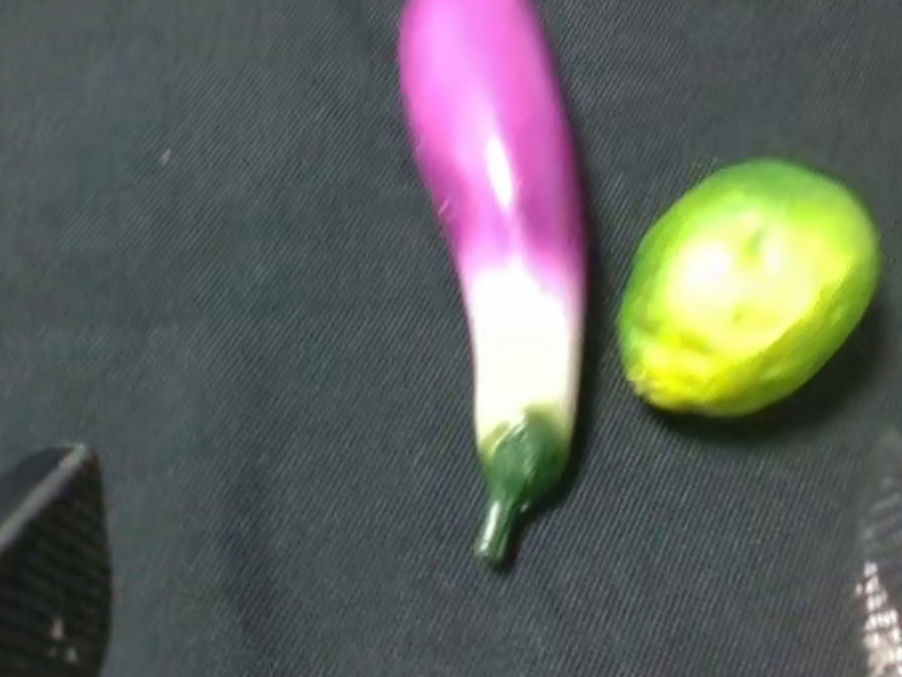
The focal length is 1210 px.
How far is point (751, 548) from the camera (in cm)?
35.5
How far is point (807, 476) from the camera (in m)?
0.365
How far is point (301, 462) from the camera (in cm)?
36.1
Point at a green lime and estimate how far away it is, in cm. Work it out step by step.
Pixel: (753, 281)
Edge pixels: (639, 394), (845, 189)
Size in pixels = sqrt((845 - 639)^2 + (394 - 189)^2) = 291 px
Actual size ≈ 8.4 cm
Depth = focal length * actual size / size in pixels = 1210 * 8.4 / 291 = 34.9 cm
